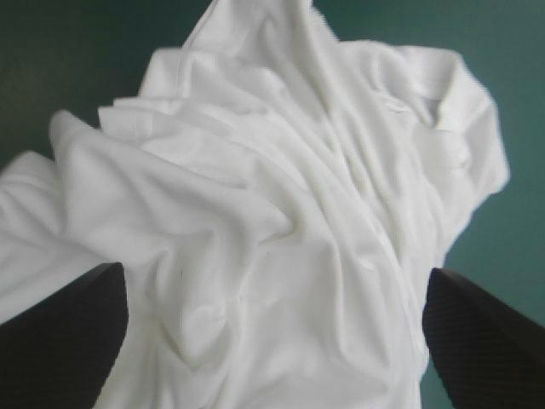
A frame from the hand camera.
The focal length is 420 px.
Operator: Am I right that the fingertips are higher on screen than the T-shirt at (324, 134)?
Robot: No.
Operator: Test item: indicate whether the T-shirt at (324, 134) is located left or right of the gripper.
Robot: To center on the T-shirt, the arm must translate right.
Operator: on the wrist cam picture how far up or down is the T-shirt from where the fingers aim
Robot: The TCP, moving up or down in the tool frame to center on the T-shirt, needs to go 2 cm up.
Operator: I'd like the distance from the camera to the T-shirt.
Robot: Along the camera's viewing axis, the T-shirt is 21 cm out.
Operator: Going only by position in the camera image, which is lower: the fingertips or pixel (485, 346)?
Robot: In the camera image, pixel (485, 346) appears lower than the fingertips.
